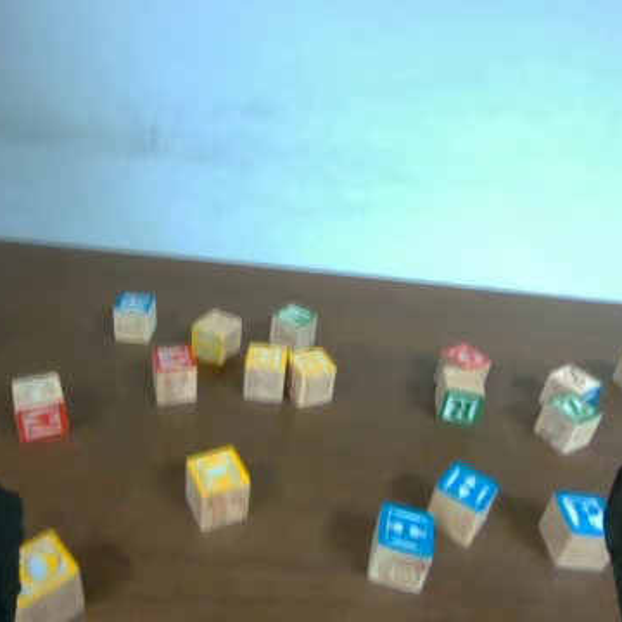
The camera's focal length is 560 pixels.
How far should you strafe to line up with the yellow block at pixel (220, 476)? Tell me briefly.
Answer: 4.4 cm left.
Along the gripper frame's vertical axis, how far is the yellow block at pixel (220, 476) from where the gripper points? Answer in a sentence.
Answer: Move the gripper 15.8 cm down.
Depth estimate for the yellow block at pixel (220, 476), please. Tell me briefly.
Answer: Around 32.7 cm.
